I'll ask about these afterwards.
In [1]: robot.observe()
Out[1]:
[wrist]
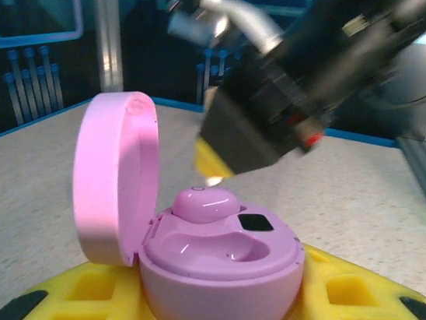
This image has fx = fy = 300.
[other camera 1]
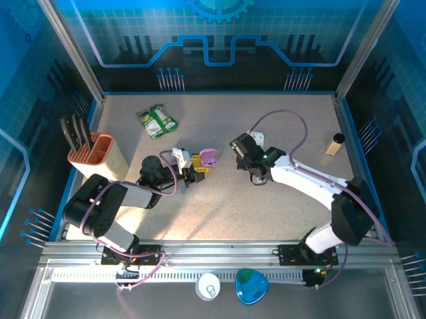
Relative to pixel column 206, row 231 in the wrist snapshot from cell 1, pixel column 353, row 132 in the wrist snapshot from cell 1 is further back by 62.5 cm.
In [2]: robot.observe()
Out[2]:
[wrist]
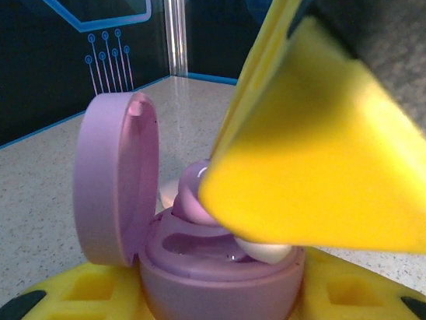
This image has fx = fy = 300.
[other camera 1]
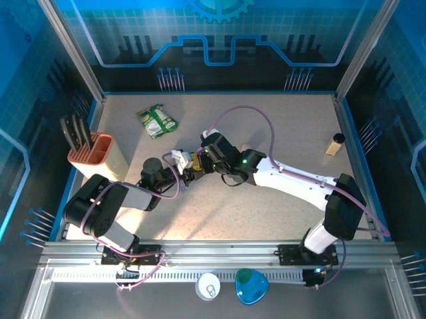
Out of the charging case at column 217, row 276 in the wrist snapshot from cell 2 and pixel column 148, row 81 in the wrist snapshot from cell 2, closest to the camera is the charging case at column 217, row 276 in the wrist snapshot from cell 2.
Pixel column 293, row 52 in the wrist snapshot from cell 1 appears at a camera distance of 16.7 cm.
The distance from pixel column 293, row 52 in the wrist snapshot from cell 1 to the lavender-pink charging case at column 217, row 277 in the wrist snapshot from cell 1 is 14.4 cm.
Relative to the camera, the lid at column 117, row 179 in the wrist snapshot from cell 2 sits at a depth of 5.2 cm.
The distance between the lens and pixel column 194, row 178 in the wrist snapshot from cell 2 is 6.8 cm.
